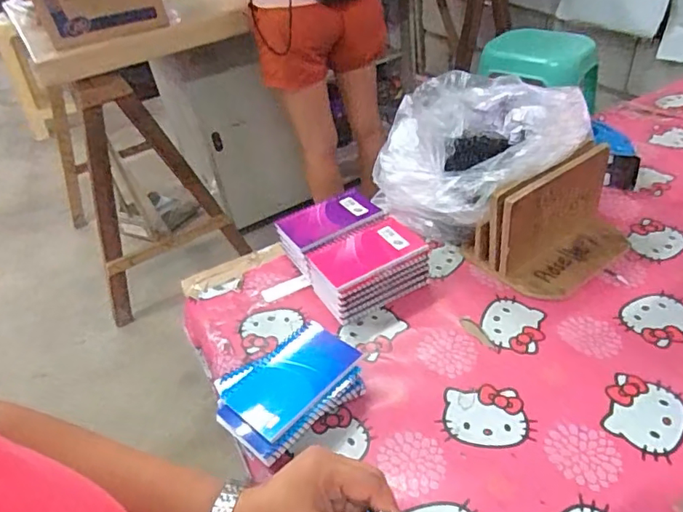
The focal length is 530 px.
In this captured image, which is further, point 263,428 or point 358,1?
point 358,1

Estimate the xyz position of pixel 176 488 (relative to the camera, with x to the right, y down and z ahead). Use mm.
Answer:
(-120, 169, 390)

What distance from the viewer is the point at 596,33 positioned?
182.1 cm

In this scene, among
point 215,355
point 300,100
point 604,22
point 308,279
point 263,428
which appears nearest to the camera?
point 263,428

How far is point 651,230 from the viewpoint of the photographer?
2.318ft

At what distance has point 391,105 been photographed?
7.001ft

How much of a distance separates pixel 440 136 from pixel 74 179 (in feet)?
5.995

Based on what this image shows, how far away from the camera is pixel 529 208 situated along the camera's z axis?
2.035 ft

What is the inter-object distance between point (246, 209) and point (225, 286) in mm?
1404

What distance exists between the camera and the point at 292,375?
1.827ft

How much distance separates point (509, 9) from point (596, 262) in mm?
1853

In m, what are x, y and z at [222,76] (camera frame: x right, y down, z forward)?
(-0.398, -0.602, 1.820)

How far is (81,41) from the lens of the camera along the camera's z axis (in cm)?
134.7

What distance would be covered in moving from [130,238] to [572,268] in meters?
1.841

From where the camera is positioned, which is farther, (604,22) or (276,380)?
(604,22)

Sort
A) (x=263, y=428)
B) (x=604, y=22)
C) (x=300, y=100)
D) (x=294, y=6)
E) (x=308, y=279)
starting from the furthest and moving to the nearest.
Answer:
(x=604, y=22)
(x=300, y=100)
(x=294, y=6)
(x=308, y=279)
(x=263, y=428)

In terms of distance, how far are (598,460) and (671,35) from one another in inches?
64.43

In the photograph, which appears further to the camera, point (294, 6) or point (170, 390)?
point (170, 390)

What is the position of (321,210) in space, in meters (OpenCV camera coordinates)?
(-0.027, -0.064, 0.748)

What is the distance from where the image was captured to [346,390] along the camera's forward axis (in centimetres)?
55.3

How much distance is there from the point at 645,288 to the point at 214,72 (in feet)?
5.149

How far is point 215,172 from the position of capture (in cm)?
191.5

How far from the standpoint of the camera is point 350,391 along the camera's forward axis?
0.554 meters
